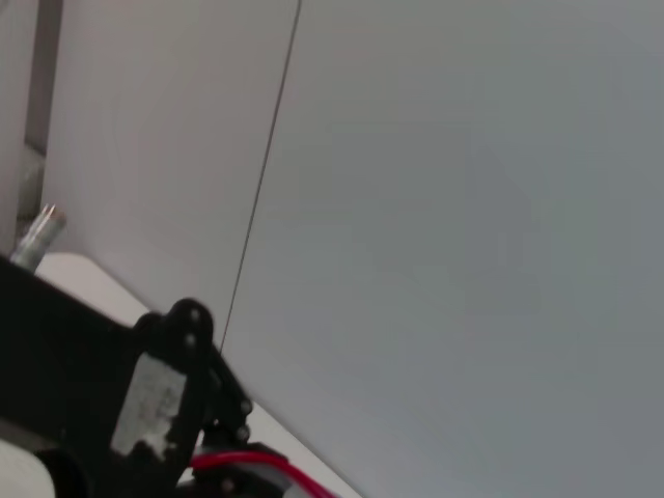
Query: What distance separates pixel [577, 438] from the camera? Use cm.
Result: 43.6
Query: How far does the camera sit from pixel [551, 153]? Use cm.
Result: 43.2
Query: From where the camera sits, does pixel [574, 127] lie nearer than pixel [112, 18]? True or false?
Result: true
